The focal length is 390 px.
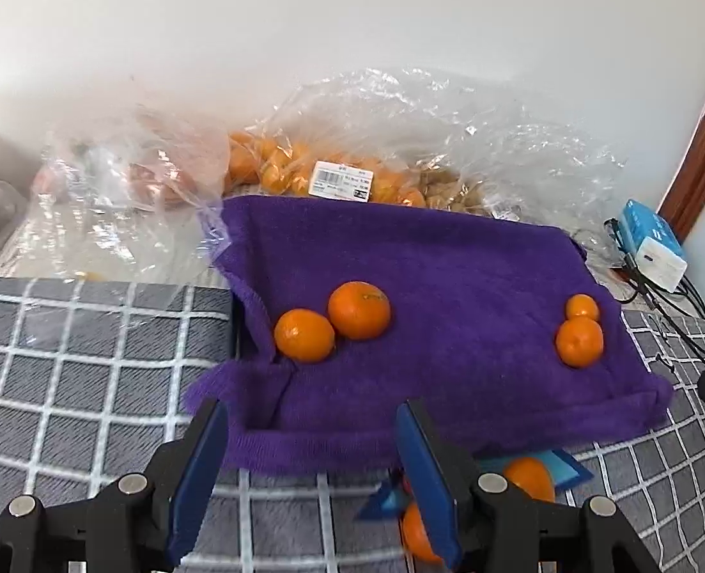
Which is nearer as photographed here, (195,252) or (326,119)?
(195,252)

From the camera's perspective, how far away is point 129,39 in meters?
0.323

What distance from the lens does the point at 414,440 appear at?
96 millimetres

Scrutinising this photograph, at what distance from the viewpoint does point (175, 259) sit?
10.48 inches

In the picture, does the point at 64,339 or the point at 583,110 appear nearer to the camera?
the point at 64,339

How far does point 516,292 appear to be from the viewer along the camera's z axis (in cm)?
33.9

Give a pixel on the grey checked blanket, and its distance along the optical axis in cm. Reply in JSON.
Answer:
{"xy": [63, 376], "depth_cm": 19.4}

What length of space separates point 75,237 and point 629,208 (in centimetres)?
73.2

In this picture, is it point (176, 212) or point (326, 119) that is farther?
point (326, 119)

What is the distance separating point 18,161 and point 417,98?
51.6cm

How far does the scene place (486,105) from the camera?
409 millimetres

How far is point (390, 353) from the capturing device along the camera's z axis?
0.854 feet

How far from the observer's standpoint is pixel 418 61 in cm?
39.4

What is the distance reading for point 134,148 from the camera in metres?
0.276

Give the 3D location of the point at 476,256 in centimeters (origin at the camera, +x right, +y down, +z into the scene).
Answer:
(11.8, -2.9, 36.1)

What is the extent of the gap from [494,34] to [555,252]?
264 mm

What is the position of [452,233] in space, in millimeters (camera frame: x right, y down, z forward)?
(92, -49, 353)

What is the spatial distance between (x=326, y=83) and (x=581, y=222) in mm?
360

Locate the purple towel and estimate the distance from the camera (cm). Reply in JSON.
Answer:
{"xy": [447, 274], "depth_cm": 33.7}
